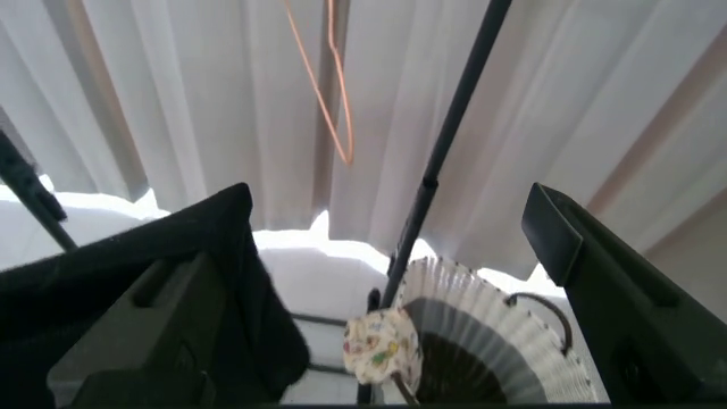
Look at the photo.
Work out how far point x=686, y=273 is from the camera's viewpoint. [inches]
43.2 in from the camera.
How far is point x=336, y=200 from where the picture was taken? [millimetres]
Maybe 1225 mm.
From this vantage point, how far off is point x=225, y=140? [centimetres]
Around 105.9 cm.
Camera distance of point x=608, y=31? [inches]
That's 28.0 in.
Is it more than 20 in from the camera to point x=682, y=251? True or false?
true
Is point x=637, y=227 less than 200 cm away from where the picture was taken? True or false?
true
